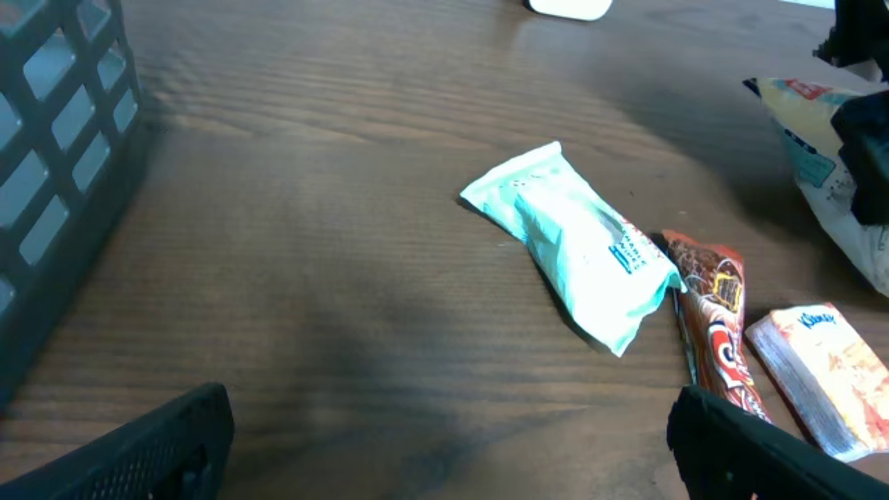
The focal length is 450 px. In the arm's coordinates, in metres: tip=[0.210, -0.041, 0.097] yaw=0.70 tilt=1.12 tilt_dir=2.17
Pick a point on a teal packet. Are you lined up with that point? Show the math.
Teal packet: pixel (613, 272)
Going straight down, the gripper lands at: (390, 495)
Error right in the picture ≈ 0.101 m
Error up in the picture ≈ 0.100 m
Picture right, in the arm's axes = (cos(yaw), sin(yaw)) = (cos(0.70), sin(0.70)) = (0.765, 0.644)
Picture up, in the arm's axes = (-sin(yaw), cos(yaw)) = (-0.644, 0.765)
Move = error right * picture right + error up * picture up = 0.101 * (0.765, 0.644) + 0.100 * (-0.644, 0.765) = (0.013, 0.142) m
Target = tip + move = (0.210, -0.041) + (0.013, 0.142) = (0.223, 0.101) m
Length of the move = sqrt(0.013^2 + 0.142^2) = 0.143 m
Lined up (within 0.02 m)? 0.143 >= 0.02, so no
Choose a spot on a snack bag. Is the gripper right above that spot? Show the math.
Snack bag: pixel (711, 263)
Going straight down, the gripper lands at: (390, 495)
Error right in the picture ≈ 0.169 m
Error up in the picture ≈ 0.119 m
Picture right, in the arm's axes = (cos(yaw), sin(yaw)) = (cos(0.70), sin(0.70)) = (0.765, 0.644)
Picture up, in the arm's axes = (-sin(yaw), cos(yaw)) = (-0.644, 0.765)
Move = error right * picture right + error up * picture up = 0.169 * (0.765, 0.644) + 0.119 * (-0.644, 0.765) = (0.053, 0.200) m
Target = tip + move = (0.210, -0.041) + (0.053, 0.200) = (0.263, 0.159) m
Length of the move = sqrt(0.053^2 + 0.200^2) = 0.207 m
Lined up (within 0.02 m)? 0.207 >= 0.02, so no
